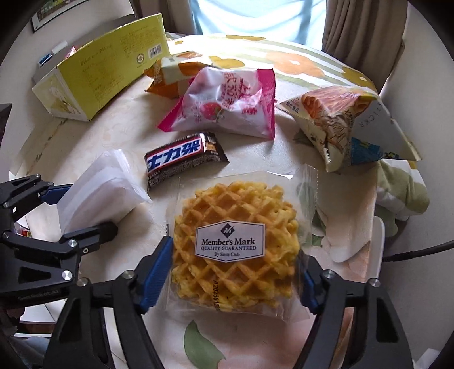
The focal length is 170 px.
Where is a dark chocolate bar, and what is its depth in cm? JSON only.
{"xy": [184, 159], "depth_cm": 14.0}
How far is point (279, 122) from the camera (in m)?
0.174
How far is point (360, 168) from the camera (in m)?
0.142
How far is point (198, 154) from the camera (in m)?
0.141
